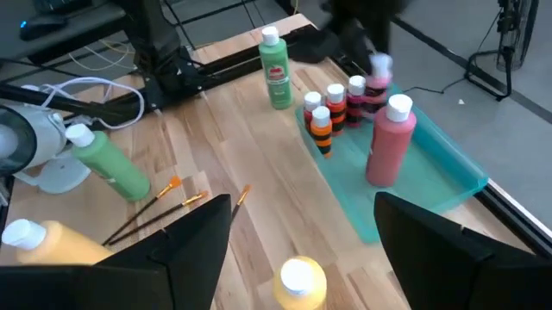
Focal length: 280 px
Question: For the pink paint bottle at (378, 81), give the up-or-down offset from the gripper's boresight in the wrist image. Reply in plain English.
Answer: Roughly 0.017 m up.

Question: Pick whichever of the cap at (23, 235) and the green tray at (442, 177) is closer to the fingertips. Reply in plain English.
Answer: Nearer: the cap

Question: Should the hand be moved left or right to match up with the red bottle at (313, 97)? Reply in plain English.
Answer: The red bottle at (313, 97)? right.

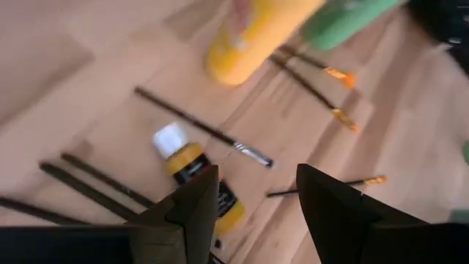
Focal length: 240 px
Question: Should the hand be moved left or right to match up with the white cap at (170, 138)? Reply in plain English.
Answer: The white cap at (170, 138)? left.

